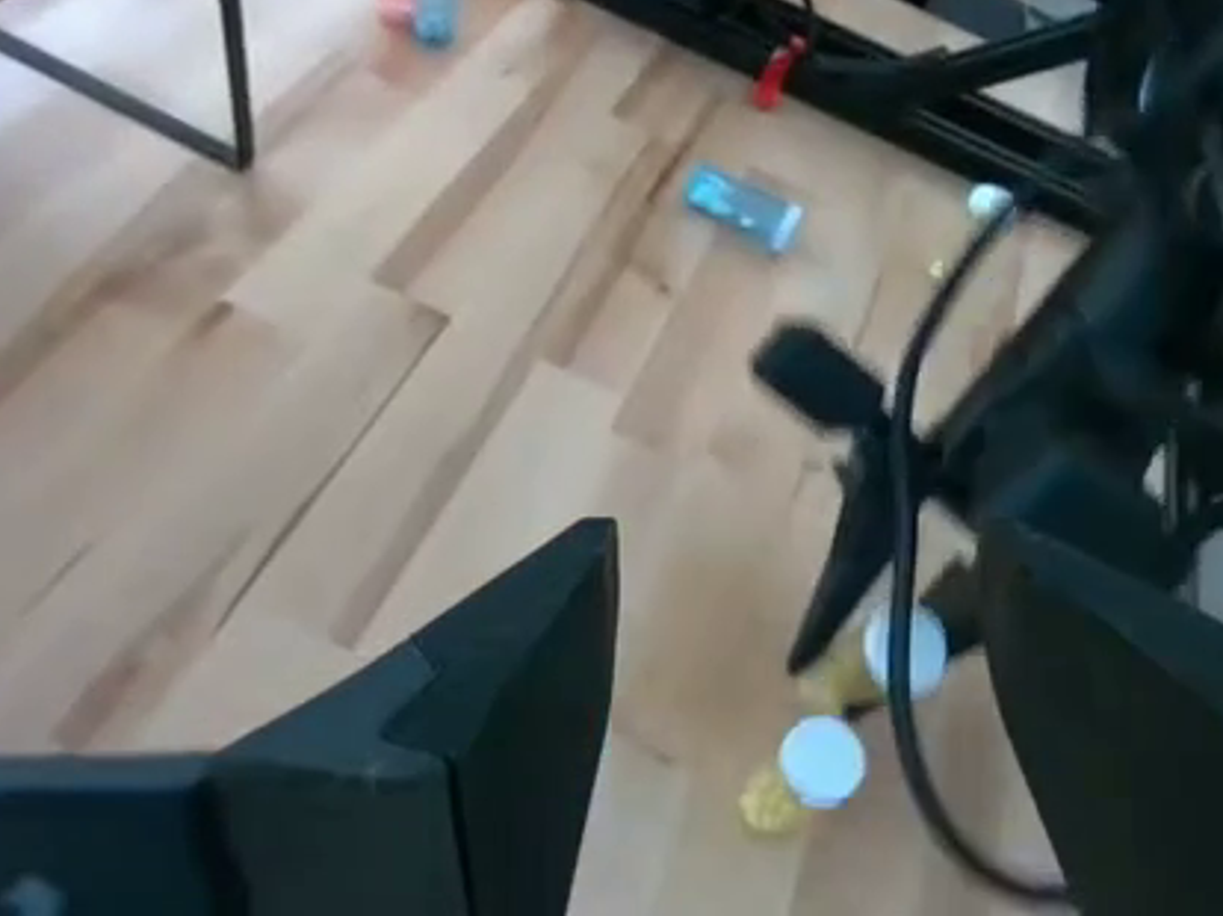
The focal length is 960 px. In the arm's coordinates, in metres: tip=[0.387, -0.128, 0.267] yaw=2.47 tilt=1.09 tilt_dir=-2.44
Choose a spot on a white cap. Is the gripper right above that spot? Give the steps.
White cap: pixel (819, 752)
Going straight down, the gripper lands: below the image
Offset right in the image: about 0.095 m
Offset up in the image: about 0.052 m
Image right, in the arm's axes = (cos(yaw), sin(yaw)) = (cos(2.47), sin(2.47)) = (-0.783, 0.622)
Image up, in the arm's axes = (-sin(yaw), cos(yaw)) = (-0.622, -0.783)
Move = offset right * image right + offset up * image up = 0.095 * (-0.783, 0.622) + 0.052 * (-0.622, -0.783) = (-0.107, 0.018) m
Target = tip + move = (0.387, -0.128) + (-0.107, 0.018) = (0.280, -0.110) m
Length of the move = sqrt((-0.107)^2 + 0.018^2) = 0.109 m
Lined up (within 0.02 m)? 0.109 >= 0.02, so no
